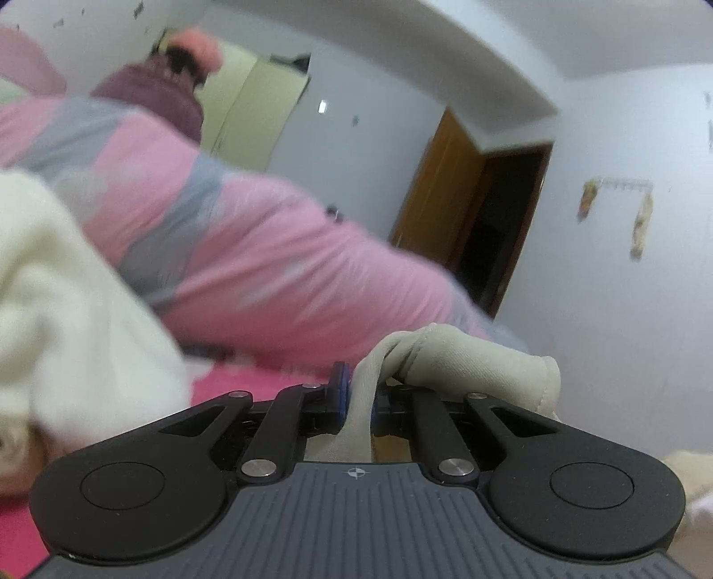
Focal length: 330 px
> Tell me if the beige garment near 463,356 is farther away than the brown door near 445,191.
nope
> What's the depth to the spot at pixel 239,479? No need to be exact.
About 6 cm from the camera.
> If you measured from the camera, how much farther would the spot at pixel 456,39 be than the spot at pixel 313,310? No need to be exact.
About 141 cm further away.
> Could you estimate how far the spot at pixel 96,380 is from the camera? No need to be exact.
I'd say 17 cm.
> depth of the spot at pixel 409,481
No need to be exact.
Estimated at 6 cm.
> Depth of the spot at pixel 475,30 from the viewer? No need to be exact.
I'd estimate 177 cm.
